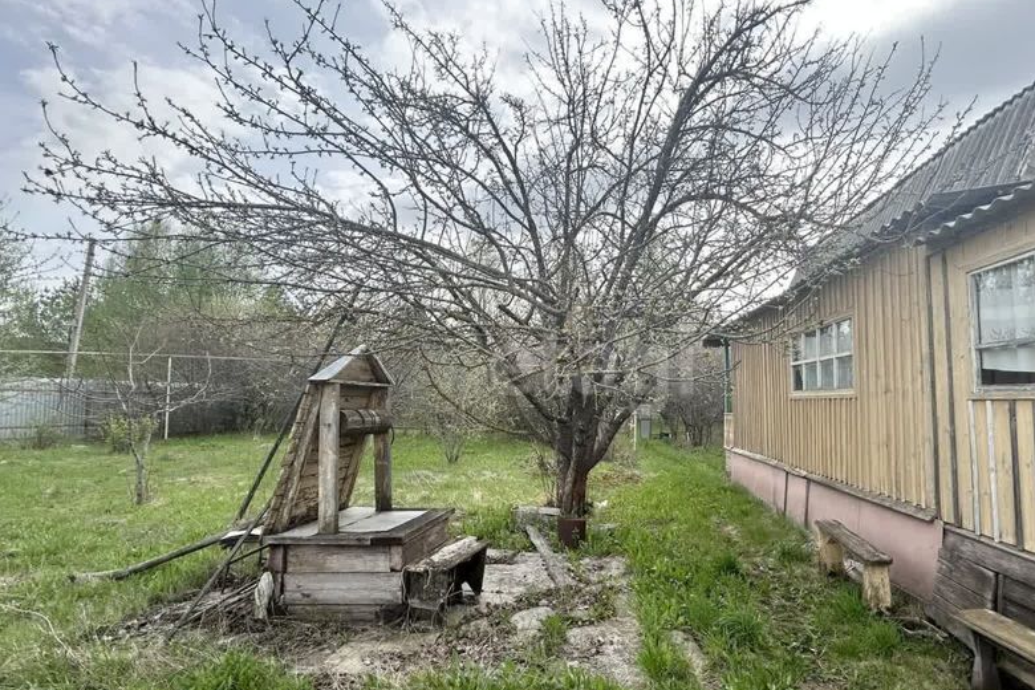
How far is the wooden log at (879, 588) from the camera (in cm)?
376.8
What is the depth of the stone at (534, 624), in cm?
353.5
